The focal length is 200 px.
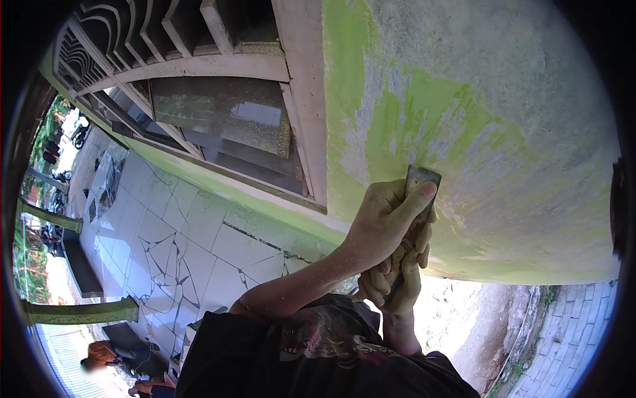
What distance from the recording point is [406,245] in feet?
0.698

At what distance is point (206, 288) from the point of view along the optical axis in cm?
193.2

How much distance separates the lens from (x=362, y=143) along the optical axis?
0.195 metres

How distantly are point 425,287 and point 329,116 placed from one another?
2375 mm

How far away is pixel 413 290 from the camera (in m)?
0.216

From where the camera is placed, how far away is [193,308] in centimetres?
186.7

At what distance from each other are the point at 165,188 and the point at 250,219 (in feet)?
4.975

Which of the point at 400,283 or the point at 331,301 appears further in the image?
the point at 331,301

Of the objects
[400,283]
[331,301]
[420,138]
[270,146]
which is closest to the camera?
[420,138]

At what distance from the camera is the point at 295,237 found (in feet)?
6.677

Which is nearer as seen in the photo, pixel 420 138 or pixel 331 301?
pixel 420 138

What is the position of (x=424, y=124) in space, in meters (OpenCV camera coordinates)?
(0.084, -0.065, 0.131)

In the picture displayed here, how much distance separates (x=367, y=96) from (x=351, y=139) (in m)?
0.066

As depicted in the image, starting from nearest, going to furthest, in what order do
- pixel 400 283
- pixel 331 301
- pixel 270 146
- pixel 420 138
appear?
pixel 420 138, pixel 400 283, pixel 270 146, pixel 331 301

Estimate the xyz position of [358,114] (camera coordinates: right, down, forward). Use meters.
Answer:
(0.036, -0.080, 0.156)

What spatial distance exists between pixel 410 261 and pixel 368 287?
73 mm

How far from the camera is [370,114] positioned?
0.150 m

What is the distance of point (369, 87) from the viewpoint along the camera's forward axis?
122 millimetres

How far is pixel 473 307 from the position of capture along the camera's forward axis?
1936mm

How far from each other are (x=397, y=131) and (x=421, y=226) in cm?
10.6

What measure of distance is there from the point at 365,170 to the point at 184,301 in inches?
102.42

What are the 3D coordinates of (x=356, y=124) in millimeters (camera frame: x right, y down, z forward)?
(37, -76, 171)

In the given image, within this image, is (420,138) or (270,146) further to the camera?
(270,146)
